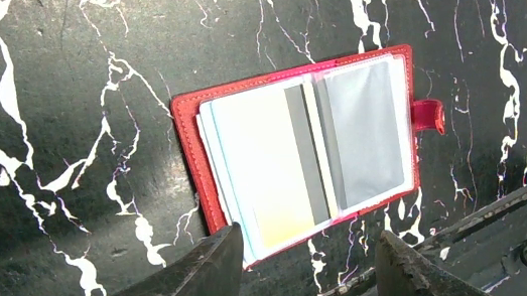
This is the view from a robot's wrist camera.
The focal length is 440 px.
Which side of the red cover @ 425,110 do I nudge, right or left, so it ends up farther from the middle of the image?
left
In which direction, left or right, would the red cover @ 425,110 travel across the frame if it were brought toward the middle?
left
